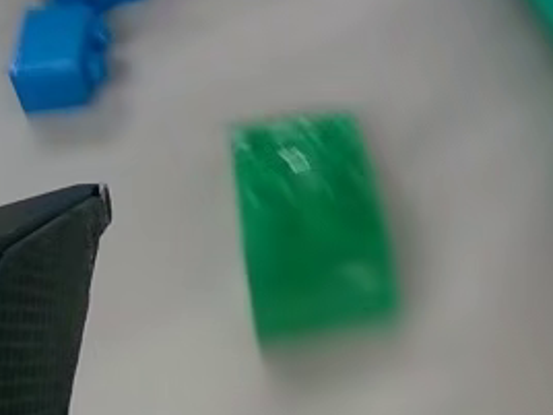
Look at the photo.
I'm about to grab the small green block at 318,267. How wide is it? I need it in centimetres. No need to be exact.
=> 3 cm
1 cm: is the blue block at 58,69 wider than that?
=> yes
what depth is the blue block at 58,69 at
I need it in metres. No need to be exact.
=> 0.22 m
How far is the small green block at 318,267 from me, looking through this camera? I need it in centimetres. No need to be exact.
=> 17 cm
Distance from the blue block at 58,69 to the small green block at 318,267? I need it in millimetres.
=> 99 mm
